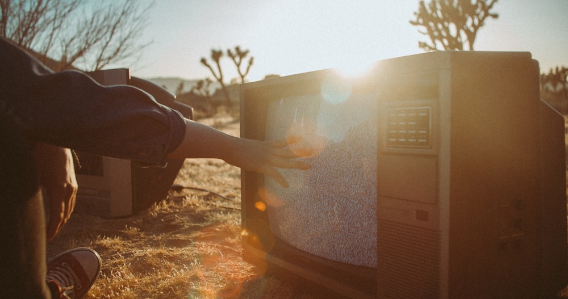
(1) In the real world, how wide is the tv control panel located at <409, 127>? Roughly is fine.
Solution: The span of the tv control panel located at <409, 127> from edge to edge is 8 cm.
